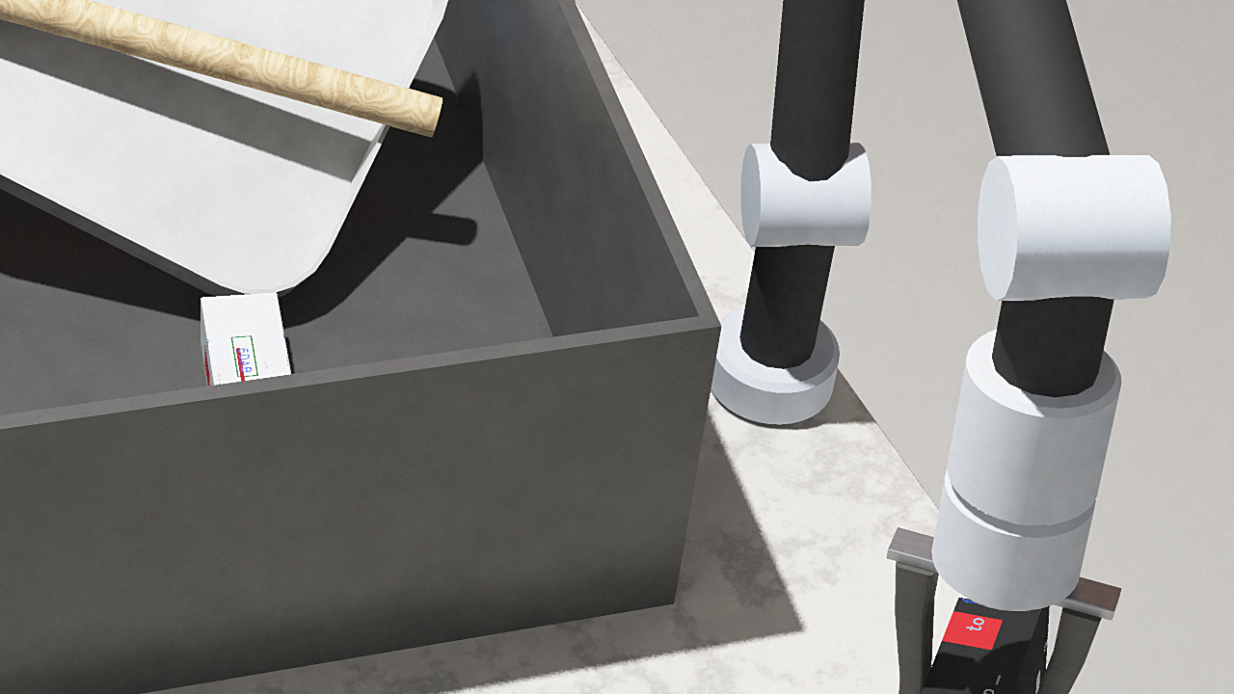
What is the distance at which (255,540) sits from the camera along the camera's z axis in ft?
5.17

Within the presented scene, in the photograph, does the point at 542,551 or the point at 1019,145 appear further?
the point at 542,551

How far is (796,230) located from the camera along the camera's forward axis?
1724 millimetres

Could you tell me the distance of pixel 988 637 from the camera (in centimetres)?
142.3

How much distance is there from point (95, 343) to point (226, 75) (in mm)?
178

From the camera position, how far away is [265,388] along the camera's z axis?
4.928 ft

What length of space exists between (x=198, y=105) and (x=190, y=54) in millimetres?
53

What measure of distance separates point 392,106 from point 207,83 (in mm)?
121

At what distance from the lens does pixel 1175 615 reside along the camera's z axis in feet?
9.88

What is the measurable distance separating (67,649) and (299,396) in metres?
0.20

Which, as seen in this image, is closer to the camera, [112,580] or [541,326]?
[112,580]

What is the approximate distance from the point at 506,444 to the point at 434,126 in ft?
1.04

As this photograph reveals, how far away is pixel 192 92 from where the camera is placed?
6.092ft

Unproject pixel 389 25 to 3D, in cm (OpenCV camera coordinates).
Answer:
(-14.1, -20.0, 189.6)

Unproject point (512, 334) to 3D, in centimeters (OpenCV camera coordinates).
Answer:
(-6.4, -0.7, 185.6)

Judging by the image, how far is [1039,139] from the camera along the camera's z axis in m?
1.25

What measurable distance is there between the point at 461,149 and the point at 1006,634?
0.67 m

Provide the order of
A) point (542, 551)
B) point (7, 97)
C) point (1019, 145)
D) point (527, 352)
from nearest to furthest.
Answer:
point (1019, 145) < point (527, 352) < point (542, 551) < point (7, 97)

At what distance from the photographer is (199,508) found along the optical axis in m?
1.55

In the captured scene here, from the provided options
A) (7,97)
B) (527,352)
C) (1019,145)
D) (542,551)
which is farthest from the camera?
(7,97)

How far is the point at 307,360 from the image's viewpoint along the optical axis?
71.80 inches

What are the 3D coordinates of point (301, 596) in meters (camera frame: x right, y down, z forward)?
(-0.168, 0.133, 1.619)

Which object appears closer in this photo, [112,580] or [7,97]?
[112,580]
